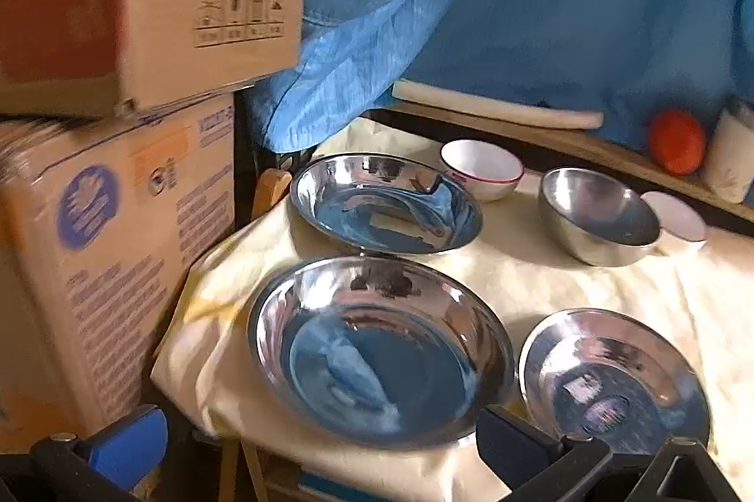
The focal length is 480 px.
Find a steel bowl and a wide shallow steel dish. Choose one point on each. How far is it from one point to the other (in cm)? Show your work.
Steel bowl: pixel (385, 354), depth ≈ 31.0 cm
Wide shallow steel dish: pixel (595, 371), depth ≈ 31.1 cm
Offset across the image ≈ 16.2 cm
Depth offset = 31.1 − 31.0 = 0.1 cm
Total distance = √(offset across the image² + depth offset²) = √(16.2² + 0.1²) = 16.2 cm
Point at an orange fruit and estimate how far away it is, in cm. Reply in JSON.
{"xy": [677, 142], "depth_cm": 38.3}
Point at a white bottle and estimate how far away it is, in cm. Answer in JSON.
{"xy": [727, 183], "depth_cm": 37.1}
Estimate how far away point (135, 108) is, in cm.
18.0
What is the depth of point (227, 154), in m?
0.343
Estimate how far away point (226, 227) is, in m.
0.373
